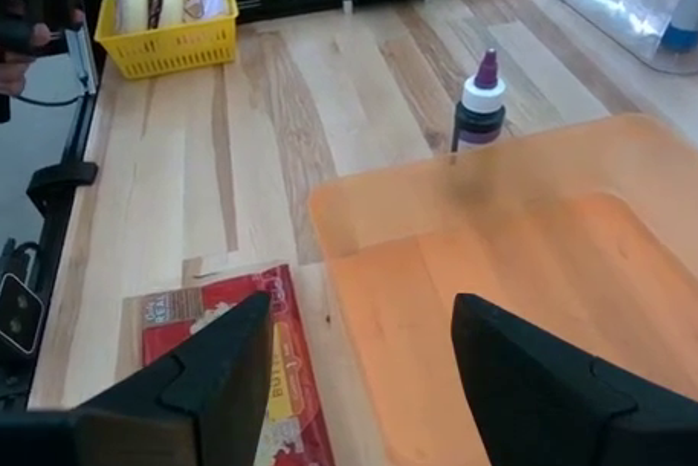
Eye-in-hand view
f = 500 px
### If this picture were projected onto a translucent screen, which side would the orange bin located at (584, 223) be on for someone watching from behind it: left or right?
left

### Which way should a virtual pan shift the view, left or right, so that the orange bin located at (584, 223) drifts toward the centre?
right

